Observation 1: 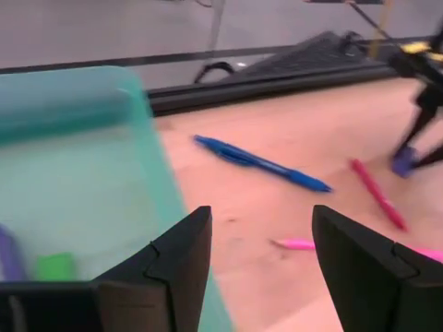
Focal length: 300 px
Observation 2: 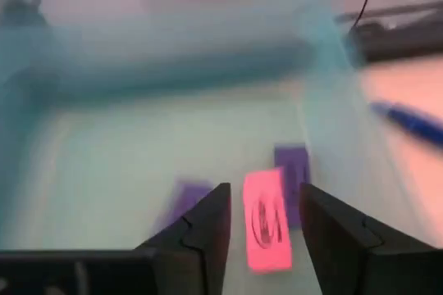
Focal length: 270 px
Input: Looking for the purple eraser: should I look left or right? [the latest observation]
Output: right
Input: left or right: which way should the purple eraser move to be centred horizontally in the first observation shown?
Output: right
